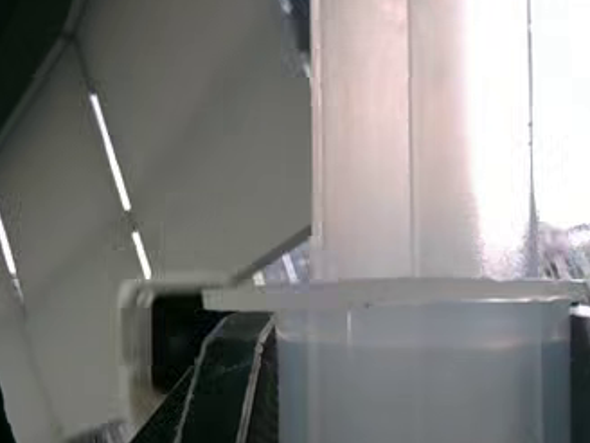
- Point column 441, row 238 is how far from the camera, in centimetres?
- 8.9 centimetres.
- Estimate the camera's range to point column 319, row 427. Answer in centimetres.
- 8.3 centimetres.
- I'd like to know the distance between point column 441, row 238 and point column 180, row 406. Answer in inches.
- 1.5 inches.
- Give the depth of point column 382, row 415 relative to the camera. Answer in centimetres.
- 8.1 centimetres.
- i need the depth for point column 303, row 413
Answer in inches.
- 3.3 inches.
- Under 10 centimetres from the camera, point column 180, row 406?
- Yep.
